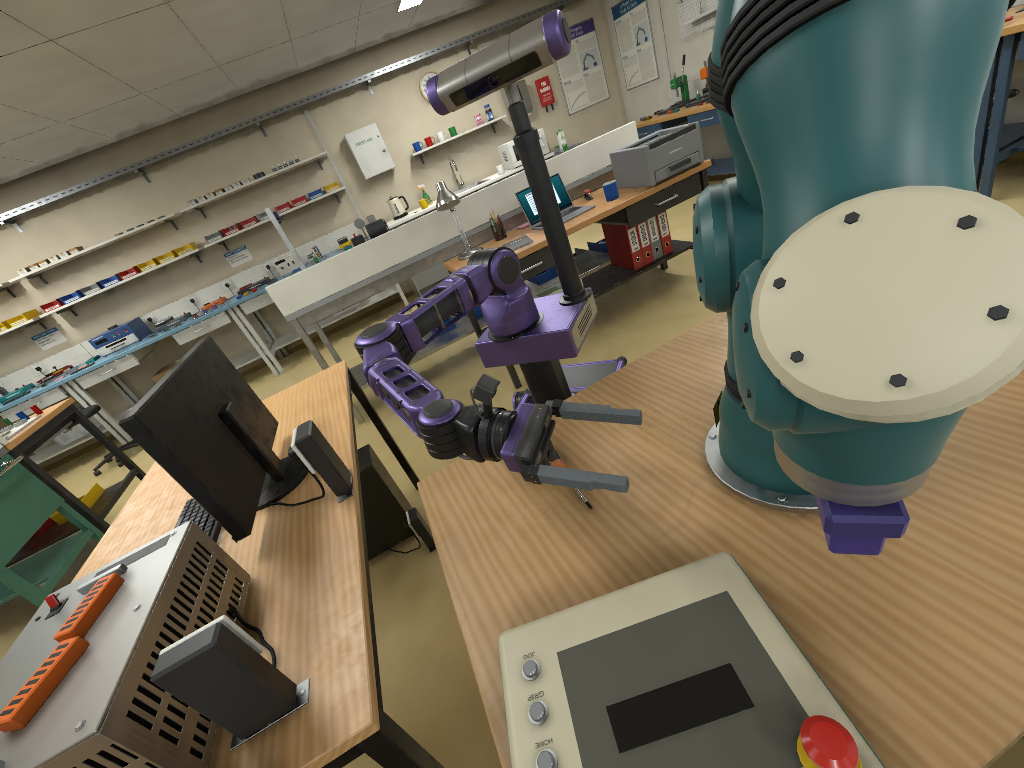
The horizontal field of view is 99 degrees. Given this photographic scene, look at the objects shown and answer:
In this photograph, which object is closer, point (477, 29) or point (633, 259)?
point (633, 259)

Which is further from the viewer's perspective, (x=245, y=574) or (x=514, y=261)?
(x=514, y=261)

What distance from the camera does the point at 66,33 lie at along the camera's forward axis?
7.416 feet

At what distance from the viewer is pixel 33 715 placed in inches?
20.77

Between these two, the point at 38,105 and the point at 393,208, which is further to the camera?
the point at 393,208

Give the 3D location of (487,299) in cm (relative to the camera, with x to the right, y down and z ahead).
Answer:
(-6.2, -21.5, 110.9)

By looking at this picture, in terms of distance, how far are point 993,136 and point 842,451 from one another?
11.290 ft

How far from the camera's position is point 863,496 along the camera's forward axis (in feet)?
1.02

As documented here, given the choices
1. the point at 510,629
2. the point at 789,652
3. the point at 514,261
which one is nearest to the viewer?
the point at 789,652

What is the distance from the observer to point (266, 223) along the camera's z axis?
4.78 metres

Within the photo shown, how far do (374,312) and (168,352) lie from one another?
2.27m

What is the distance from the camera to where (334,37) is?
387.8 cm

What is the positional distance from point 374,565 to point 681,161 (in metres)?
2.60

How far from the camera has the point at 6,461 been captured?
232.8cm

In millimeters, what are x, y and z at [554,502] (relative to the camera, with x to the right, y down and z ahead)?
(74, 205, 754)

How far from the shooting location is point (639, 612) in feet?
1.61

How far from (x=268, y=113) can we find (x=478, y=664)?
5381 millimetres

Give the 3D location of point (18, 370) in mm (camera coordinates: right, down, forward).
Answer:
(-5056, -138, 4459)

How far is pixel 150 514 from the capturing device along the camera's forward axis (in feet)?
4.21

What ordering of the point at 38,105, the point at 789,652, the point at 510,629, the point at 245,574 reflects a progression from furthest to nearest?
the point at 38,105 → the point at 245,574 → the point at 510,629 → the point at 789,652

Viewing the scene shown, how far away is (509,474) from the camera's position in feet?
2.81

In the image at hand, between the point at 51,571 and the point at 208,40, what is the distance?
11.247ft

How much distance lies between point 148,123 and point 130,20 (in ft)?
6.93
